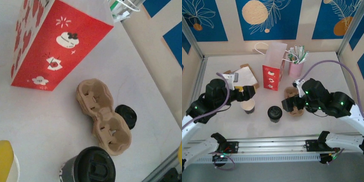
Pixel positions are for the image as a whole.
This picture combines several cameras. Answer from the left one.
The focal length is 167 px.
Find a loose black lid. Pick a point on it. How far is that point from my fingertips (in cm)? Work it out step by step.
Where the fingertips would meet: at (95, 147), depth ≈ 9.4 cm
Loose black lid: at (126, 115), depth ≈ 55.3 cm
Forward = object depth - fingertip depth = 55.3 - 9.4 = 45.9 cm
Right of the fingertips ≈ 11.1 cm
Down from the fingertips ≈ 6.2 cm
Total distance = √(forward² + right² + down²) = √(45.9² + 11.1² + 6.2²) = 47.6 cm
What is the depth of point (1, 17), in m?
0.476
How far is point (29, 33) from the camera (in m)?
0.314
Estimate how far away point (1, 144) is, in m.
0.085
